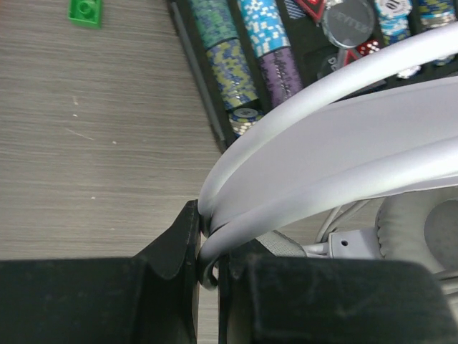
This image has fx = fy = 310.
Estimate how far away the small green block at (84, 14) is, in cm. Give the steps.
Physical span ≈ 3.6 cm
Edges: (68, 14), (101, 14)
Span in the image = 101 - 68 = 33 px
Distance from the camera = focal length · physical span / span in the image = 310 · 3.6 / 33 = 33.8 cm
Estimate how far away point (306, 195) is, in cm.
7.8
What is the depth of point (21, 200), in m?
0.370
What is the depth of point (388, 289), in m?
0.032
